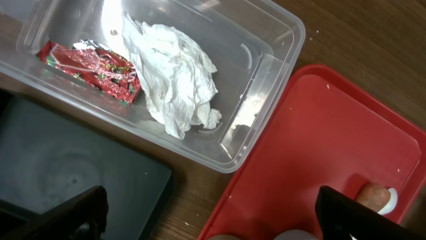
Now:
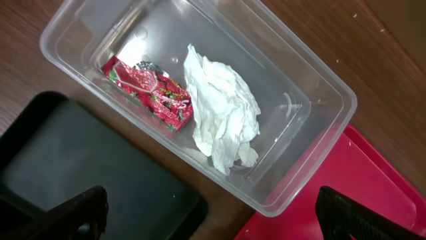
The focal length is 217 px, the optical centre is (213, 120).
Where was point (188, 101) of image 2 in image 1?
[135, 71]
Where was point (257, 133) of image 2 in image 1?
[215, 91]
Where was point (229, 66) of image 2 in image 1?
[172, 26]
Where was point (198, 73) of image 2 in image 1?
[139, 41]
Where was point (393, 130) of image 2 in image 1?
[378, 62]
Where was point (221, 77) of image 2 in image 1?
[163, 39]
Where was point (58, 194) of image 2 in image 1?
[32, 189]
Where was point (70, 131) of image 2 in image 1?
[28, 125]
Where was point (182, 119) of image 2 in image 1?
[133, 91]
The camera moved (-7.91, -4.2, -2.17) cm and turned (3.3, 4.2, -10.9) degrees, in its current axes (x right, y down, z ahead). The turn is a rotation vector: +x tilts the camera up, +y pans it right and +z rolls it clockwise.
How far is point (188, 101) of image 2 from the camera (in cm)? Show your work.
Same point in image 1: (135, 71)
Lens distortion: small
With the camera's turn undone = (135, 71) rotated by (-3.3, -4.2, 10.9) degrees = (128, 67)
Shift in x = 128 - 188 = -60 px
Pixels from centre = 128 - 213 = -85 px
Depth = (focal length * move right - pixels from centre * move ahead) / shift = (217 * (-7.91) - (-85) * (-2.17)) / (-60) = (-1716.47 - 184.45) / (-60) = -1900.92 / (-60) = 31.7 cm
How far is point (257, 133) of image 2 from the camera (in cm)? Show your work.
Same point in image 1: (215, 91)
Lens distortion: small
With the camera's turn undone = (215, 91) rotated by (-3.3, -4.2, 10.9) degrees = (203, 103)
Shift in x = 203 - 257 = -54 px
Pixels from centre = 203 - 213 = -10 px
Depth = (focal length * move right - pixels from centre * move ahead) / shift = (217 * (-7.91) - (-10) * (-2.17)) / (-54) = (-1716.47 - 21.7) / (-54) = -1738.17 / (-54) = 32.2 cm
